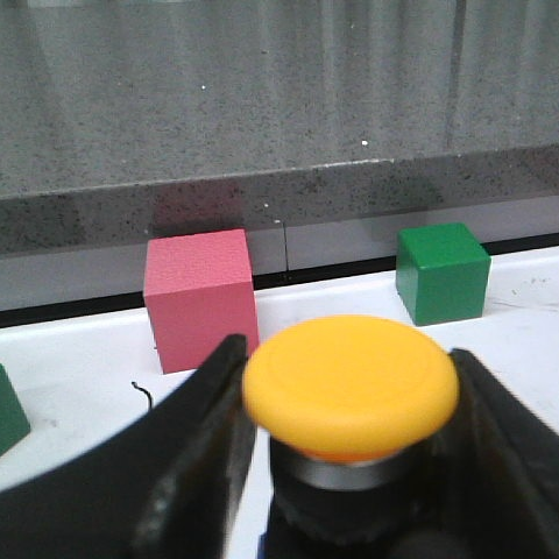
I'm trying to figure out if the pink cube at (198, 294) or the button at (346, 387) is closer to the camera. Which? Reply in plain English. Of the pink cube at (198, 294) and the button at (346, 387), the camera is closer to the button.
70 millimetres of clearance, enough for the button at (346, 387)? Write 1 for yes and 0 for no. 1
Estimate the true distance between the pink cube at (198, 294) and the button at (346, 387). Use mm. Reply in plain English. The estimated distance from the button at (346, 387) to the pink cube at (198, 294) is 238 millimetres.
